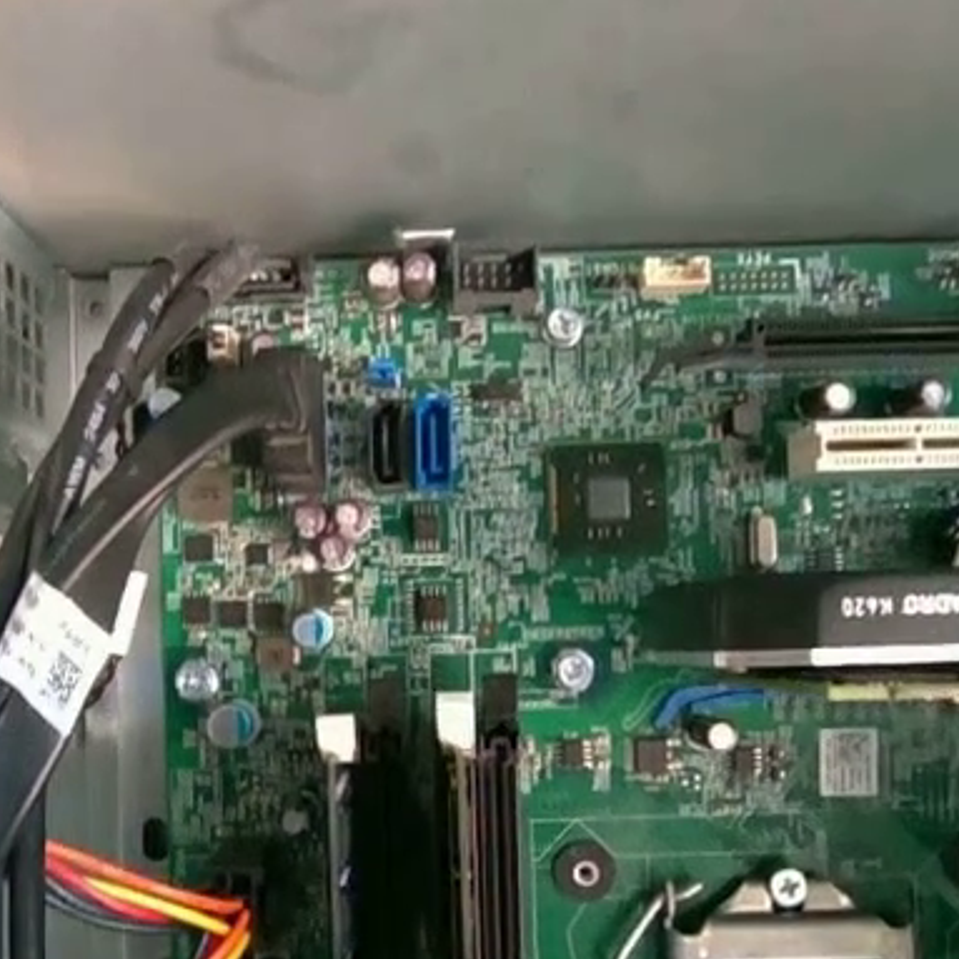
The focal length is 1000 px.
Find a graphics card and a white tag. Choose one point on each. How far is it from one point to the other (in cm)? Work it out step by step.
Graphics card: at (930, 617), depth ~ 11.9 cm
White tag: at (63, 642), depth ~ 12.0 cm
Gap across the image ~ 10.5 cm
Depth gap = 12.0 - 11.9 = 0.1 cm
Distance = sqrt(gap across the image**2 + depth gap**2) = sqrt(10.5**2 + 0.1**2) = 10.5 cm
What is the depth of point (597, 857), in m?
0.19
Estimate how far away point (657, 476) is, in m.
0.19
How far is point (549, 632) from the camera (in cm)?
18.7
